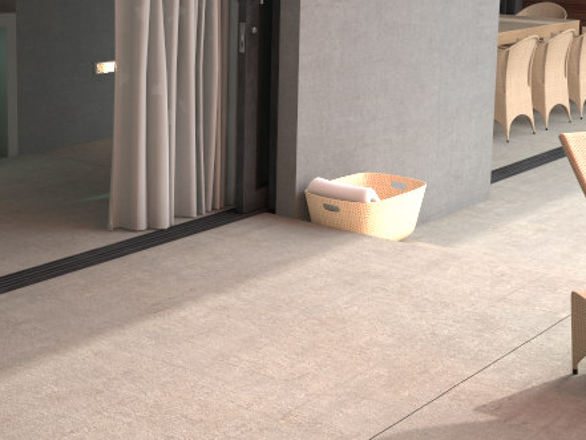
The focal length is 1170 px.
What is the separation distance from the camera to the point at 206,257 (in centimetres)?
540

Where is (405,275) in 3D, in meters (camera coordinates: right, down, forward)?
(0.49, 0.24, 5.22)

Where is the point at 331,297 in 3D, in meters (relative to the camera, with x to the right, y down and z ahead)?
(0.16, 0.31, 4.91)

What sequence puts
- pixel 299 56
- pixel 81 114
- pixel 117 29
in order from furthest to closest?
1. pixel 81 114
2. pixel 299 56
3. pixel 117 29

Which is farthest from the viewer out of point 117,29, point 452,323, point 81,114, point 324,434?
point 81,114

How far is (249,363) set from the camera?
4191 millimetres

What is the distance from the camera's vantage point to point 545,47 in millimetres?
10080

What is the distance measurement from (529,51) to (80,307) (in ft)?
19.7

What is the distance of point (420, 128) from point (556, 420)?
337 cm

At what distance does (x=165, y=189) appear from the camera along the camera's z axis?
5702 millimetres

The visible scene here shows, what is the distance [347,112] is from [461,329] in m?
2.01

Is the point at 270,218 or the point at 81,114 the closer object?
the point at 270,218

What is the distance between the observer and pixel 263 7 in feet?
19.5

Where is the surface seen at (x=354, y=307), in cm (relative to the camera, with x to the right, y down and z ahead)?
(24, 35, 479)

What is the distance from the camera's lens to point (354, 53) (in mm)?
6276

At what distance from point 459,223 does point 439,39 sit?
113 centimetres

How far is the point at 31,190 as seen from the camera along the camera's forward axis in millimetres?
6431

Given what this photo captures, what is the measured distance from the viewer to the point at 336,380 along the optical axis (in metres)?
4.07

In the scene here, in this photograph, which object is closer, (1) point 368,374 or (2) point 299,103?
(1) point 368,374

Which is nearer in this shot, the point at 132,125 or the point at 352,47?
the point at 132,125

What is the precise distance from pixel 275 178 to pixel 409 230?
0.76 m

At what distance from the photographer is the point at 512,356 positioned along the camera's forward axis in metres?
4.34

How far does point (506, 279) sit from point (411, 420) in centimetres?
158
